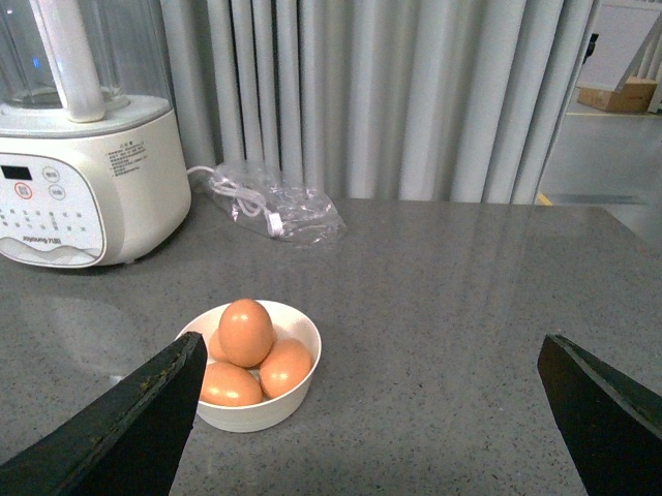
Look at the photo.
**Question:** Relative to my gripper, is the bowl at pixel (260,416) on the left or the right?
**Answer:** Left

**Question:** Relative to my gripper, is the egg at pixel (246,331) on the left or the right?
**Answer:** Left

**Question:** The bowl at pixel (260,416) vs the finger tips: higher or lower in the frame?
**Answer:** Lower

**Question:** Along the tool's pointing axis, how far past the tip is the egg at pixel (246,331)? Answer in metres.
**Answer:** Roughly 0.159 metres

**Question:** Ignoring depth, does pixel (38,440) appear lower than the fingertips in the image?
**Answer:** Yes

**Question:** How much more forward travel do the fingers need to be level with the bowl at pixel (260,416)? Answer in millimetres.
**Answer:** Roughly 119 millimetres

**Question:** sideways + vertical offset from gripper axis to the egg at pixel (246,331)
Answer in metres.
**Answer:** Left 0.071 metres, then down 0.133 metres

